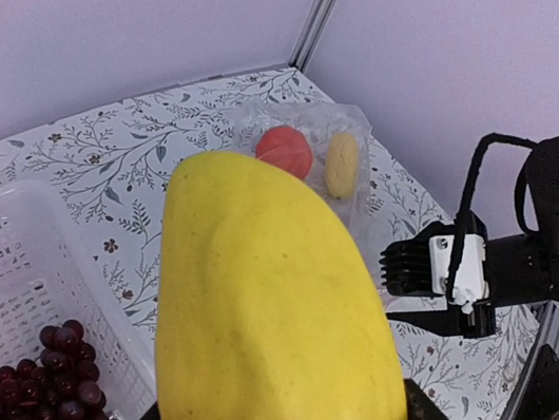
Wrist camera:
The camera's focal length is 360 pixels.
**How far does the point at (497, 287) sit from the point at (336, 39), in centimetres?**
About 60.8 cm.

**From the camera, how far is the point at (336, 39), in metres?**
About 0.680 m.

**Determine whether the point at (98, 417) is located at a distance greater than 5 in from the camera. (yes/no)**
Yes

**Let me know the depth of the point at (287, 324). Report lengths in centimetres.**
Somewhere near 6.8 cm.

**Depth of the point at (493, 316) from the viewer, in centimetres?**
Somewhere near 26.4 cm.

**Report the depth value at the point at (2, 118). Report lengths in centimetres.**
38.3 cm from the camera.

